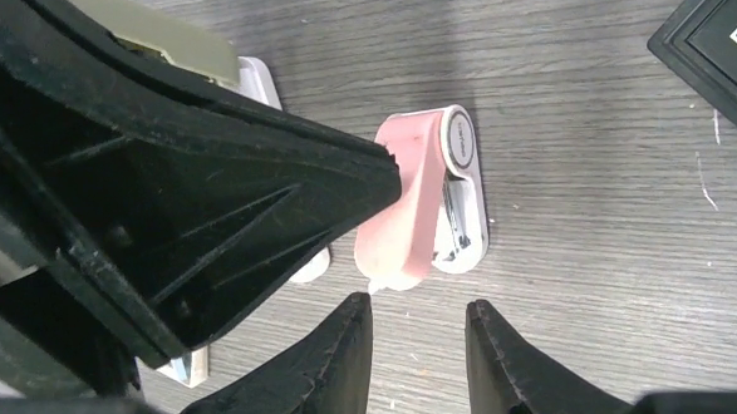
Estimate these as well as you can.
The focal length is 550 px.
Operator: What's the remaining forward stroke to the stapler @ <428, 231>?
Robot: The stapler @ <428, 231>: 1.5 inches.
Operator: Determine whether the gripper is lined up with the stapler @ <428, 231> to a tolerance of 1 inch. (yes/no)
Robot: Yes
